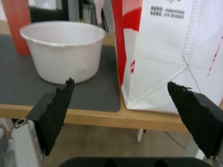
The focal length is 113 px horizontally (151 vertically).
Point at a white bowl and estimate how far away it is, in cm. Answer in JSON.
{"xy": [62, 49], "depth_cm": 25.2}
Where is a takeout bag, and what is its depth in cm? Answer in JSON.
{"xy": [167, 53], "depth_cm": 21.5}
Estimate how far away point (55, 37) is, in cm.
41.6
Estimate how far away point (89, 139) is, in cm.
110.0
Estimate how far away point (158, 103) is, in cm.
25.2
